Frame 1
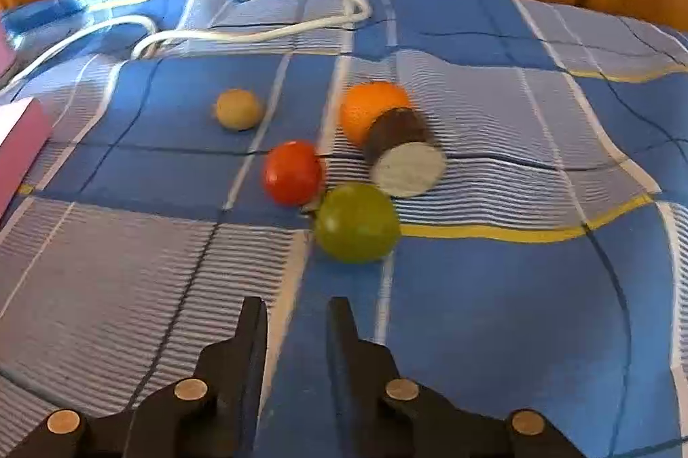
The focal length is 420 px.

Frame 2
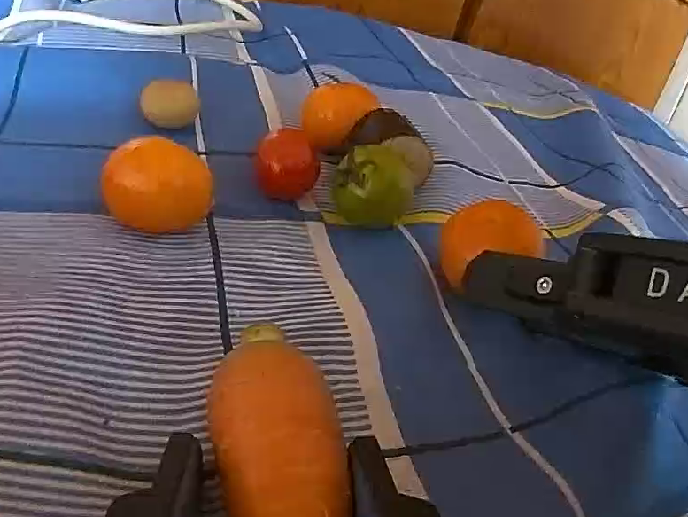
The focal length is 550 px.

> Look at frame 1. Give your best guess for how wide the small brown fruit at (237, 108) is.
30 millimeters
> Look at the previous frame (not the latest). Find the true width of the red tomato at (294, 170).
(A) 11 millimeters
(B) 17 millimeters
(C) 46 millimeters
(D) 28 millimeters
D
